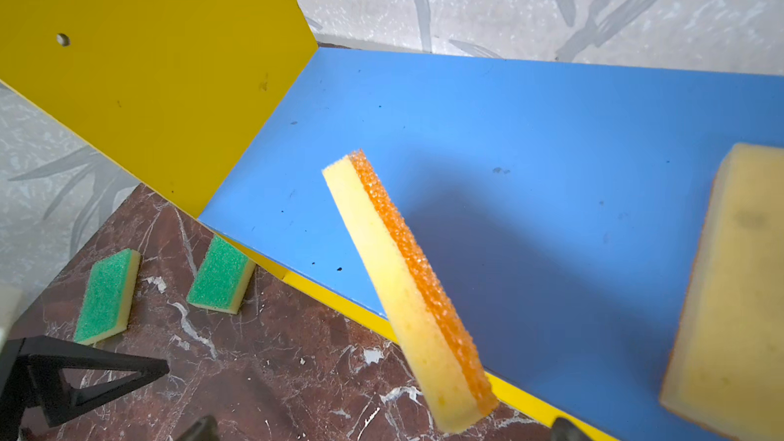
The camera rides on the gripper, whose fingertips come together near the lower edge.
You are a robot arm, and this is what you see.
Prompt: What's the remaining forward stroke to the green sponge @ <220, 282>, in millimetres?
Response: Around 284 mm.

Prompt: Is the pale sponge @ <765, 377> located on the left relative to the gripper in this image?
Response: No.

Prompt: how much to nudge the hand left or right for the green sponge @ <220, 282>
Answer in millimetres.
Response: Left 188 mm.

Prompt: How far to go forward till I'm level with the pale sponge @ <765, 377>, in millimetres?
Response: Around 20 mm.

